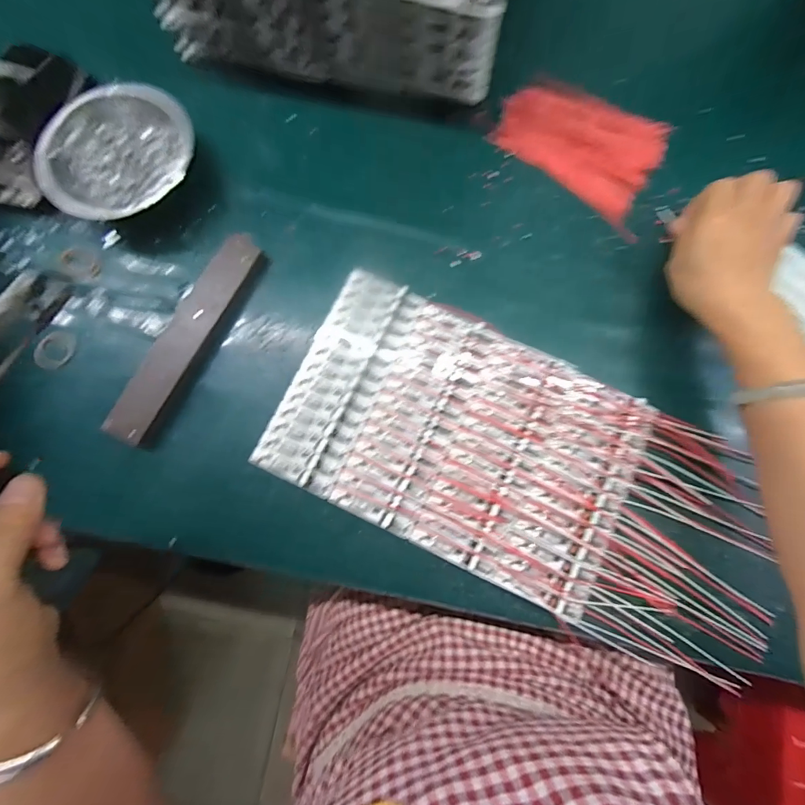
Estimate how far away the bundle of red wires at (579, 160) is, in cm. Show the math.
Endpoints: (502, 106), (649, 179)
True size ≈ 15.9 cm
Apparent size = √((649 - 502)² + (179 - 106)²) = 164 px
Focal length ≈ 390 px
Distance from the camera = focal length · true size / apparent size = 390 · 15.9 / 164 = 37.8 cm
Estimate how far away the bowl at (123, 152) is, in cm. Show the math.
Endpoints: (33, 152), (194, 152)
True size ≈ 14.4 cm
Apparent size = 194 - 33 = 161 px
Distance from the camera = focal length · true size / apparent size = 390 · 14.4 / 161 = 34.9 cm
